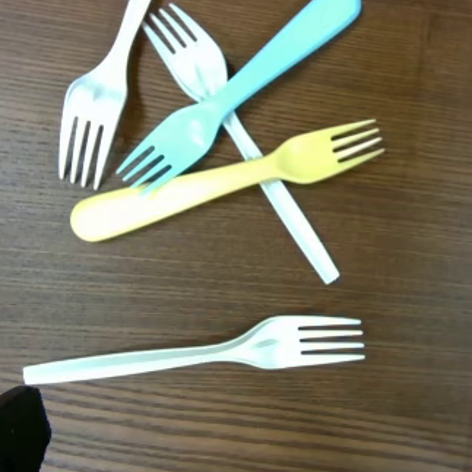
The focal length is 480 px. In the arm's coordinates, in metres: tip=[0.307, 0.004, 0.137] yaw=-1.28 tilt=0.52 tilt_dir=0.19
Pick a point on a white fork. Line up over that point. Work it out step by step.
White fork: at (271, 348)
Going straight down, the gripper lands at: (254, 326)
Gap right in the image ≈ 0.008 m
Gap up in the image ≈ -0.011 m
Image right, in the arm's axes = (cos(yaw), sin(yaw)) = (cos(-1.28), sin(-1.28)) = (0.287, -0.958)
Image up, in the arm's axes = (-sin(yaw), cos(yaw)) = (0.958, 0.287)
Move = gap right * image right + gap up * image up = 0.008 * (0.287, -0.958) + (-0.011) * (0.958, 0.287) = (-0.008, -0.011) m
Goal = tip + move = (0.307, 0.004) + (-0.008, -0.011) = (0.299, -0.007) m
Distance to move = sqrt((-0.008)^2 + (-0.011)^2) = 0.014 m
Lined up before the move (within 0.02 m)? 0.014 < 0.02, so yes
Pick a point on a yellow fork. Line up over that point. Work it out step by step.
Yellow fork: at (116, 212)
Going straight down, the gripper lands at: (254, 326)
Gap right in the image ≈ -0.070 m
Gap up in the image ≈ 0.056 m
Image right, in the arm's axes = (cos(yaw), sin(yaw)) = (cos(-1.28), sin(-1.28)) = (0.287, -0.958)
Image up, in the arm's axes = (-sin(yaw), cos(yaw)) = (0.958, 0.287)
Move = gap right * image right + gap up * image up = -0.070 * (0.287, -0.958) + 0.056 * (0.958, 0.287) = (0.034, 0.083) m
Goal = tip + move = (0.307, 0.004) + (0.034, 0.083) = (0.341, 0.087) m
Distance to move = sqrt(0.034^2 + 0.083^2) = 0.090 m
Lined up before the move (within 0.02 m)? 0.090 >= 0.02, so no
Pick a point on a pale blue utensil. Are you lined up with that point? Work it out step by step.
Pale blue utensil: at (177, 145)
Going straight down, the gripper lands at: (254, 326)
Gap right in the image ≈ -0.039 m
Gap up in the image ≈ 0.089 m
Image right, in the arm's axes = (cos(yaw), sin(yaw)) = (cos(-1.28), sin(-1.28)) = (0.287, -0.958)
Image up, in the arm's axes = (-sin(yaw), cos(yaw)) = (0.958, 0.287)
Move = gap right * image right + gap up * image up = -0.039 * (0.287, -0.958) + 0.089 * (0.958, 0.287) = (0.074, 0.063) m
Goal = tip + move = (0.307, 0.004) + (0.074, 0.063) = (0.381, 0.067) m
Distance to move = sqrt(0.074^2 + 0.063^2) = 0.097 m
Lined up (within 0.02 m)? 0.097 >= 0.02, so no
